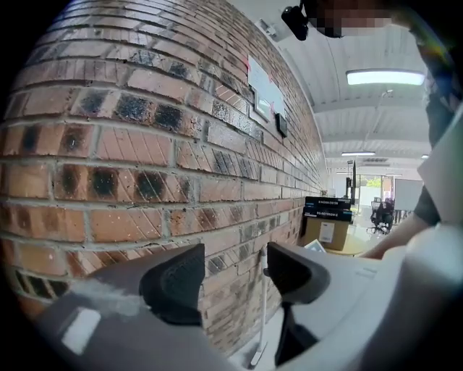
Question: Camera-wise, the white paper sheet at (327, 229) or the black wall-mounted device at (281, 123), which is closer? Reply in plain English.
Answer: Looks like the black wall-mounted device.

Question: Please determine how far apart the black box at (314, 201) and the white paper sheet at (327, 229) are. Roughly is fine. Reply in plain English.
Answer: 23 cm

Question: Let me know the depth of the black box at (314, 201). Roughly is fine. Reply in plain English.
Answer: Roughly 76 cm from the viewpoint.

